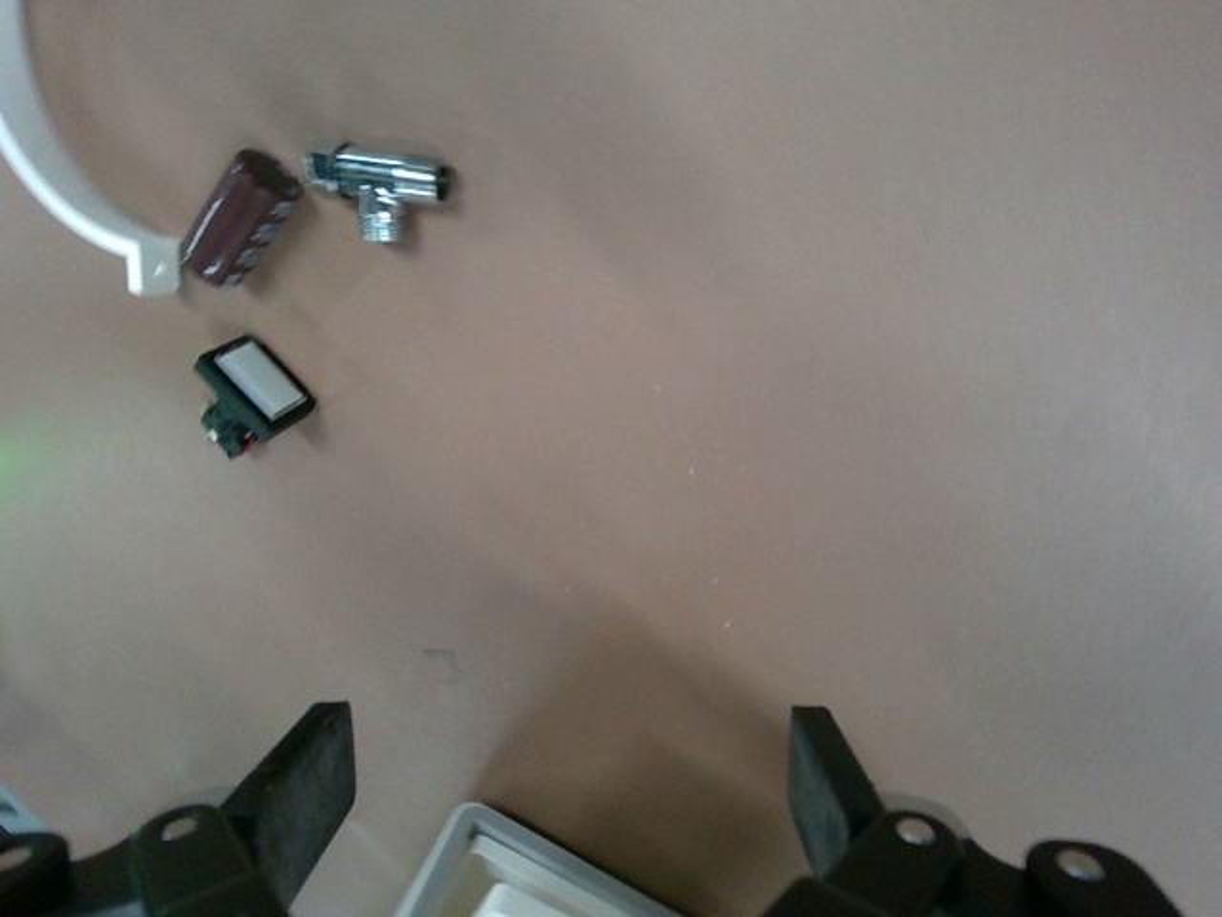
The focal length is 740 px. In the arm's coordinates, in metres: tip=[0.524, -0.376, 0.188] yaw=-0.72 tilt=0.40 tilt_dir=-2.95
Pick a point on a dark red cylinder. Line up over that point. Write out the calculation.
Dark red cylinder: pixel (239, 214)
Going straight down, the gripper lands at: (700, 439)
Gap right in the image ≈ -0.206 m
Gap up in the image ≈ 0.099 m
Image right, in the arm's axes = (cos(yaw), sin(yaw)) = (cos(-0.72), sin(-0.72)) = (0.752, -0.659)
Image up, in the arm's axes = (-sin(yaw), cos(yaw)) = (0.659, 0.752)
Move = gap right × image right + gap up × image up = -0.206 × (0.752, -0.659) + 0.099 × (0.659, 0.752) = (-0.090, 0.210) m
Target = tip + move = (0.524, -0.376) + (-0.090, 0.210) = (0.434, -0.166) m
Length of the move = √((-0.090)² + 0.210²) = 0.228 m
Lined up already (within 0.02 m)? 0.228 ≥ 0.02, so no
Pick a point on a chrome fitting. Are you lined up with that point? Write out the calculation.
Chrome fitting: pixel (384, 186)
Going straight down, the gripper lands at: (700, 439)
Gap right in the image ≈ -0.134 m
Gap up in the image ≈ 0.110 m
Image right, in the arm's axes = (cos(yaw), sin(yaw)) = (cos(-0.72), sin(-0.72)) = (0.752, -0.659)
Image up, in the arm's axes = (-sin(yaw), cos(yaw)) = (0.659, 0.752)
Move = gap right × image right + gap up × image up = -0.134 × (0.752, -0.659) + 0.110 × (0.659, 0.752) = (-0.028, 0.171) m
Target = tip + move = (0.524, -0.376) + (-0.028, 0.171) = (0.496, -0.205) m
Length of the move = √((-0.028)² + 0.171²) = 0.173 m
Lined up (within 0.02 m)? 0.173 ≥ 0.02, so no
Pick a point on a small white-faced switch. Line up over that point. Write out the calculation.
Small white-faced switch: pixel (254, 392)
Going straight down, the gripper lands at: (700, 439)
Gap right in the image ≈ -0.218 m
Gap up in the image ≈ 0.015 m
Image right, in the arm's axes = (cos(yaw), sin(yaw)) = (cos(-0.72), sin(-0.72)) = (0.752, -0.659)
Image up, in the arm's axes = (-sin(yaw), cos(yaw)) = (0.659, 0.752)
Move = gap right × image right + gap up × image up = -0.218 × (0.752, -0.659) + 0.015 × (0.659, 0.752) = (-0.154, 0.155) m
Target = tip + move = (0.524, -0.376) + (-0.154, 0.155) = (0.370, -0.221) m
Length of the move = √((-0.154)² + 0.155²) = 0.218 m
Lined up already (within 0.02 m)? 0.218 ≥ 0.02, so no
